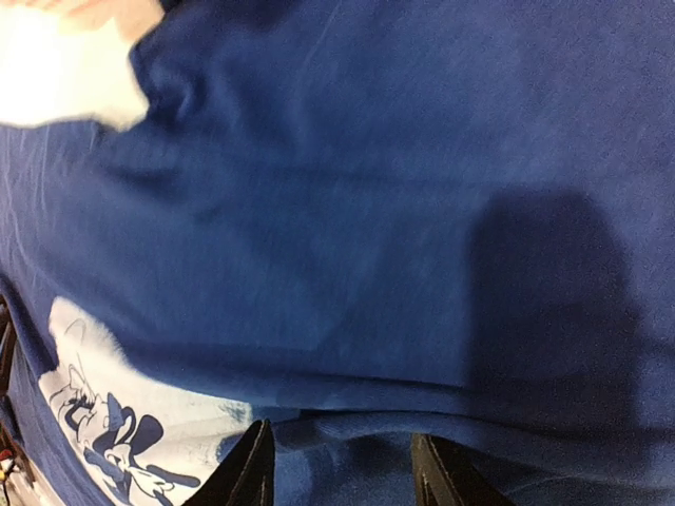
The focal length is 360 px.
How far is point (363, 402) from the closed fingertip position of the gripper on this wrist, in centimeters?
1.3

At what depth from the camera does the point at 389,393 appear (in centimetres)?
9.8

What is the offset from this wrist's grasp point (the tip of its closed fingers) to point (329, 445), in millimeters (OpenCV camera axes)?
(-4, 11, 14)

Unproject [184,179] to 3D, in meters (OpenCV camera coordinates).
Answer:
(-0.059, -0.027, 0.127)

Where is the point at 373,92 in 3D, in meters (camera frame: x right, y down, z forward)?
(0.010, -0.048, 0.100)

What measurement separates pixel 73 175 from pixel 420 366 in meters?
0.206

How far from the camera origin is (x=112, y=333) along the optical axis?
6.07 inches

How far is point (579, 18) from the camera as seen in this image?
0.235 ft

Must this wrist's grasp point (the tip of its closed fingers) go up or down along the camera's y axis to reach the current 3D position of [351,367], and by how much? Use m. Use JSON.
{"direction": "up", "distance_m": 0.018}

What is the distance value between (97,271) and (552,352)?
0.197 meters

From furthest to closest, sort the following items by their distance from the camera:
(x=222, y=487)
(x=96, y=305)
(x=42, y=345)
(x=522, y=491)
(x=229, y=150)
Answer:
(x=42, y=345) > (x=96, y=305) > (x=229, y=150) > (x=522, y=491) > (x=222, y=487)

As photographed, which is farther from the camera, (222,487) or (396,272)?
(396,272)

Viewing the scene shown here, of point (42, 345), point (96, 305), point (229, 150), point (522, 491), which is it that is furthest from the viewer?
point (42, 345)

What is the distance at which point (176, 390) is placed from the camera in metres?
0.137

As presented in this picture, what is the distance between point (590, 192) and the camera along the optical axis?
0.255ft

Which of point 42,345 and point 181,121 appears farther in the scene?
point 42,345

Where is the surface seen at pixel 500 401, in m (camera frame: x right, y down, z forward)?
(0.045, 0.041, 0.087)

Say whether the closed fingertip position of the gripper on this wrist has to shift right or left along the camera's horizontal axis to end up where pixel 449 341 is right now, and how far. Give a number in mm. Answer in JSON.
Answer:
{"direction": "right", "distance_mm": 29}

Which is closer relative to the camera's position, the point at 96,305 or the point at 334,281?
the point at 334,281

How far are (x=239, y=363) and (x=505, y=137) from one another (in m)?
0.112

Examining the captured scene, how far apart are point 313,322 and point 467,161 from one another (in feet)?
0.213

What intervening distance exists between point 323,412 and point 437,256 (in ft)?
0.203

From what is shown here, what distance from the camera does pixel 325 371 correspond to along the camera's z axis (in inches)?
4.24

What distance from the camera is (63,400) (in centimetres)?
19.1

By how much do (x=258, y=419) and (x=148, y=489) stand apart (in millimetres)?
113

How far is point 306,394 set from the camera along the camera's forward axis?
0.355ft

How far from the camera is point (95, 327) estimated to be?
0.162m
